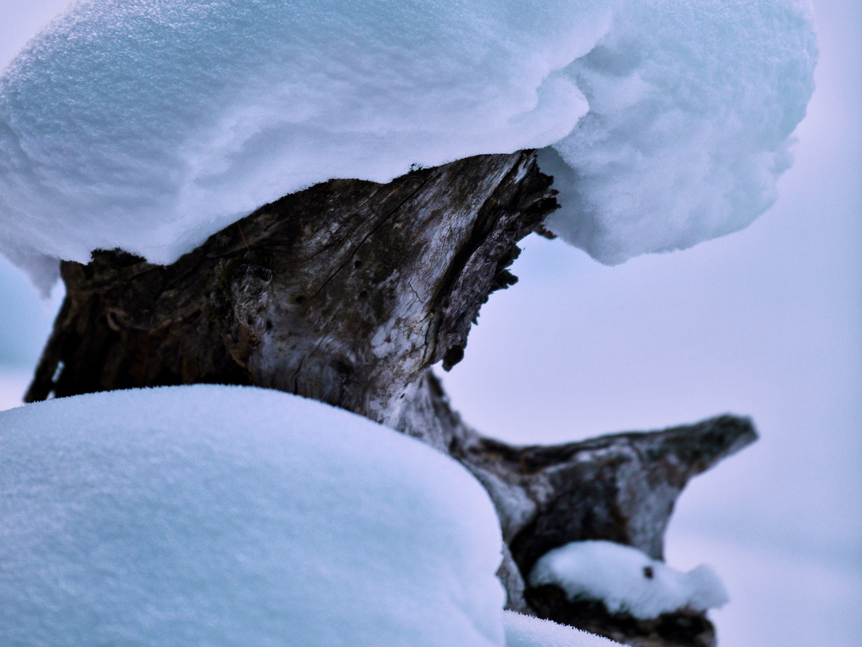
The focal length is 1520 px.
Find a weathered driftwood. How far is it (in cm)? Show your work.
Pixel: (380, 357)
Endpoints: (67, 262), (674, 492)
Apparent size = √((674 − 67)² + (492 − 262)²) = 649 px
True size ≈ 46.0 cm
Distance from the camera = focal length × true size ÷ apparent size = 1520 × 46.0 ÷ 649 = 107.7 cm
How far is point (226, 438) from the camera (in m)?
0.905
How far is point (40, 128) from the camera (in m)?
0.968
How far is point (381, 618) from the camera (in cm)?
83.5
